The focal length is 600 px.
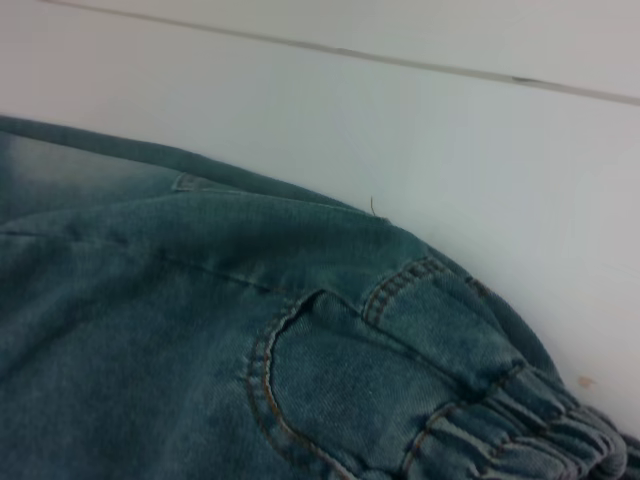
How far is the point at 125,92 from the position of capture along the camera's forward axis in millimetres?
416

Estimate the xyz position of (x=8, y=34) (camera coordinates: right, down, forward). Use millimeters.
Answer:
(-258, -168, 496)

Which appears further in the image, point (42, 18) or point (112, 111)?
point (42, 18)

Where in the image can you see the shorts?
(200, 330)

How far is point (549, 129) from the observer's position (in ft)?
1.007

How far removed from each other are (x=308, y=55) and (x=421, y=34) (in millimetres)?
71

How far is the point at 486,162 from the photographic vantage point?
30.7cm

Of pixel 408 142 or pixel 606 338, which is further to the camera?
pixel 408 142

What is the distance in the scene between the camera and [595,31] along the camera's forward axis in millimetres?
331

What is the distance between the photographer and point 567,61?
325mm

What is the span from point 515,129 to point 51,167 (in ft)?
0.914

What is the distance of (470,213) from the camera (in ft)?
0.967

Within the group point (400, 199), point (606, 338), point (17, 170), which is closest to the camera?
point (606, 338)

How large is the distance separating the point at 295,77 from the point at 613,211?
7.88 inches

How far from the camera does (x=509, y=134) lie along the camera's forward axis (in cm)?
31.2

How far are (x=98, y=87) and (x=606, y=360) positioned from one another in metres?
0.361

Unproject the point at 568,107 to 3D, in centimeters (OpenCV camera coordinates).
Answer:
(12.3, -6.8, 31.1)

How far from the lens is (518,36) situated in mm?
344
